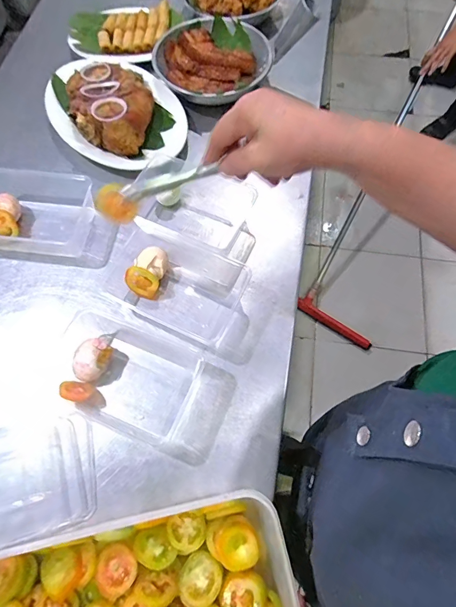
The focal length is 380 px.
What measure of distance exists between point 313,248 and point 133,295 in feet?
4.065

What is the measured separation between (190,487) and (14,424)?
0.757 feet

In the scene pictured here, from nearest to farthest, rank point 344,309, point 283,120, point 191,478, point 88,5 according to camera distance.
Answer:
point 283,120 < point 191,478 < point 88,5 < point 344,309

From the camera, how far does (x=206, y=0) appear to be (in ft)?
2.467

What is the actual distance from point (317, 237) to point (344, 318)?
38.7cm

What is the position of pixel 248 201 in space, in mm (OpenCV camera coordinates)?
(31, -159, 589)

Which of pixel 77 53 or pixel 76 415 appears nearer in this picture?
pixel 76 415

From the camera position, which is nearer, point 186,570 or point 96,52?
point 186,570

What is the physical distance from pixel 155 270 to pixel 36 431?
0.248 metres

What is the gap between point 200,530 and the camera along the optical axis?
403mm

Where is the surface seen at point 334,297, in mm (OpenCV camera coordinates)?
(409, -22, 1448)

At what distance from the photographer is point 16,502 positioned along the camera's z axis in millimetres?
420

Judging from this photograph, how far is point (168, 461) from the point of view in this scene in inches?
17.72

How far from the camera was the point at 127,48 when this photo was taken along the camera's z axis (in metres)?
0.736

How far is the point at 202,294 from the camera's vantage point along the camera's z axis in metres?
0.538

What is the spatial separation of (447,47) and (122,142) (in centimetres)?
124.9

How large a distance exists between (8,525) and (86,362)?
0.188 metres

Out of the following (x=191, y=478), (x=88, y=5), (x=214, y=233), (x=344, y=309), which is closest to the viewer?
(x=191, y=478)

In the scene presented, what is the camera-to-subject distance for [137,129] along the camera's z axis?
0.613 metres

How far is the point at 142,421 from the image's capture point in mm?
465

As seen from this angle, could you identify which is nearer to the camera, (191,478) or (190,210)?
(191,478)

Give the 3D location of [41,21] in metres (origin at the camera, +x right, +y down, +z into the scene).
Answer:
(-0.427, -0.648, 0.866)

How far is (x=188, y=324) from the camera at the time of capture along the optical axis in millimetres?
515
